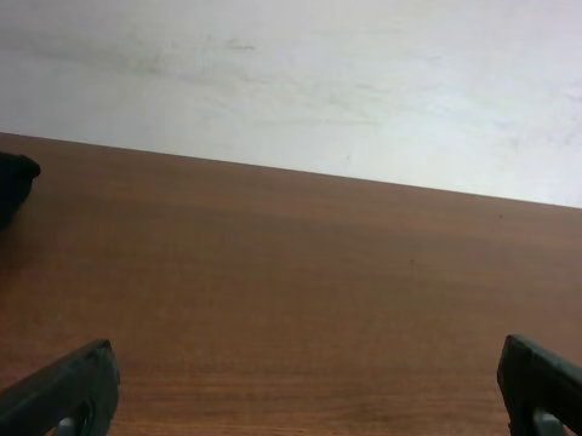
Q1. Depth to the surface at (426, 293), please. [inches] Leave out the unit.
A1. 16.2

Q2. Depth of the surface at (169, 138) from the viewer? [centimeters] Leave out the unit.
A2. 60.5

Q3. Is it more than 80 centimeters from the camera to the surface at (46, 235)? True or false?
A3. false

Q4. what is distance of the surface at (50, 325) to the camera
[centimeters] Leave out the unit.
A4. 30.8

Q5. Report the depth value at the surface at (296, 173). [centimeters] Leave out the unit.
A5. 62.9

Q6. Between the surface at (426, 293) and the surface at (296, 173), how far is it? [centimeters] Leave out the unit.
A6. 29.7

